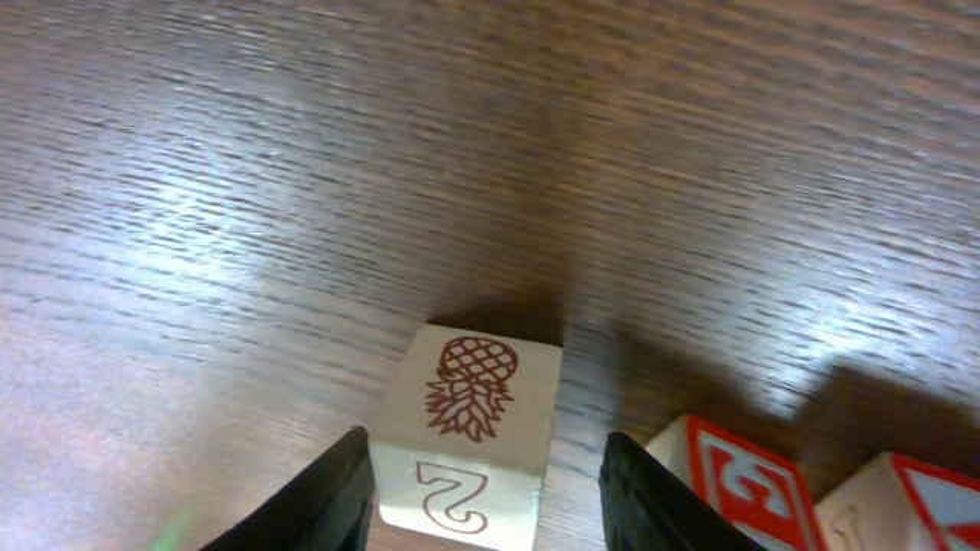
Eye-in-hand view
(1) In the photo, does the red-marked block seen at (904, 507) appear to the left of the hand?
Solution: no
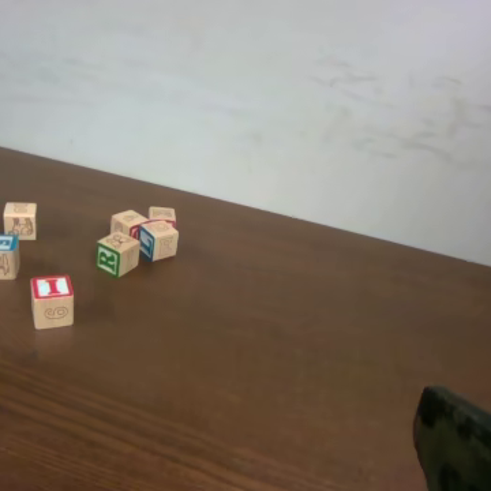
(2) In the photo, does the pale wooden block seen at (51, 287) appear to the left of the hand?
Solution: yes
